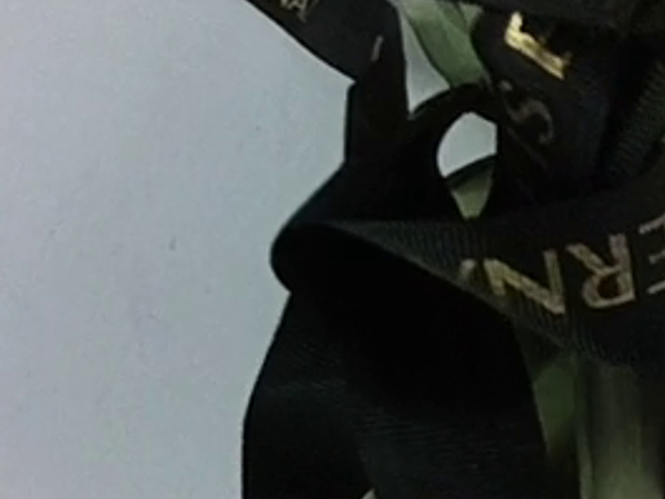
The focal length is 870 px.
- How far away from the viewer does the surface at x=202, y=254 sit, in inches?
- It's about 10.7 in away.
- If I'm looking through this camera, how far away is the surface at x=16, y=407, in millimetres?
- It's 311 mm away.
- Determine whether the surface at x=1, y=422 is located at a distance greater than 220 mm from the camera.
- Yes
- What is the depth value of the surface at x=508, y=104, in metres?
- 0.102 m.
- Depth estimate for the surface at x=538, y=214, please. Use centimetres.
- 10.1 cm.
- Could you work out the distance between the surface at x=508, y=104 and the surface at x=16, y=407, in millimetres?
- They're about 263 mm apart.
